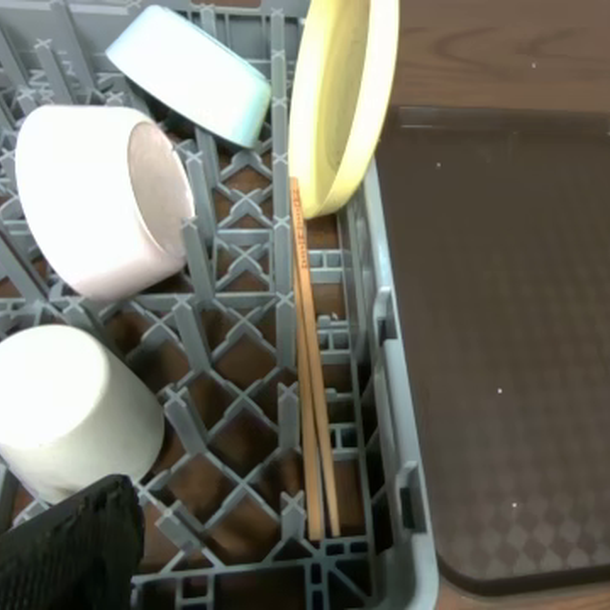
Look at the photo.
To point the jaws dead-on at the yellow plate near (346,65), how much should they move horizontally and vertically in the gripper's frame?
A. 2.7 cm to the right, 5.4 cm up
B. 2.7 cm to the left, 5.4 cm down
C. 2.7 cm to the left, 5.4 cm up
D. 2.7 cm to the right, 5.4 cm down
C
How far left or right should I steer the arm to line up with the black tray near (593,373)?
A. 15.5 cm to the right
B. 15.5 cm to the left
A
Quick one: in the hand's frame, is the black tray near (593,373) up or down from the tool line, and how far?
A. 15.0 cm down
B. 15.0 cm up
A
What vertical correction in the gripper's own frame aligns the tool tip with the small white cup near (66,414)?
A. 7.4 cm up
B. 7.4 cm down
B
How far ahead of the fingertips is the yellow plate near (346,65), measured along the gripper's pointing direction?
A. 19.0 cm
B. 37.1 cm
B
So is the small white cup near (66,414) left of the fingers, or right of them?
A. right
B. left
B
